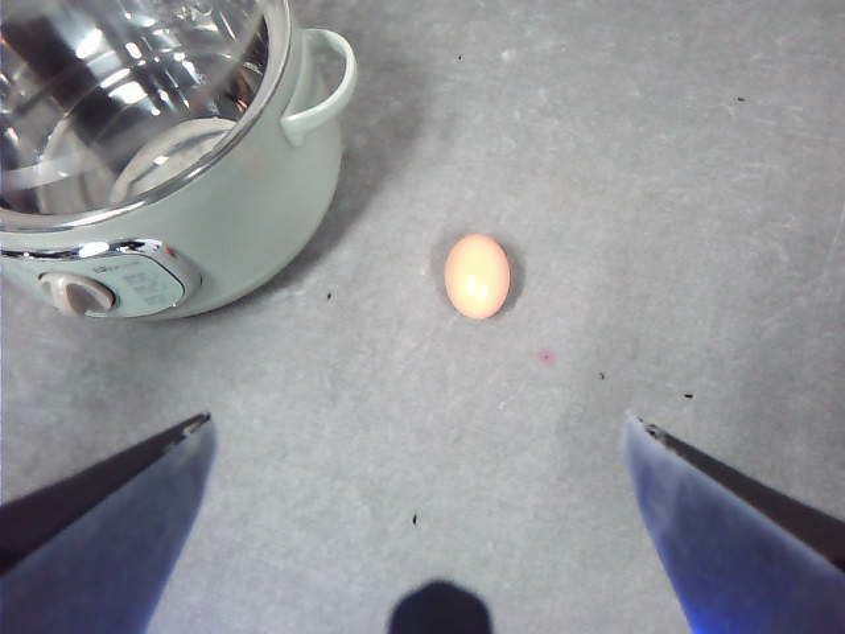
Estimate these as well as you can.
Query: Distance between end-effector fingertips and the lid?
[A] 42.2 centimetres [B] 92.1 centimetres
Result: [A]
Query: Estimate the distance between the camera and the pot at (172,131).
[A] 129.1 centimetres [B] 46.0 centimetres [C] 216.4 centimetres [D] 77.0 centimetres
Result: [B]
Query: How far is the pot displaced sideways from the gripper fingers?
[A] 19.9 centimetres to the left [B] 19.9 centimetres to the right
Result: [A]
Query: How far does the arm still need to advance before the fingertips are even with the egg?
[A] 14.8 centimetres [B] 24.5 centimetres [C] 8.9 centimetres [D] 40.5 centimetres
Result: [B]
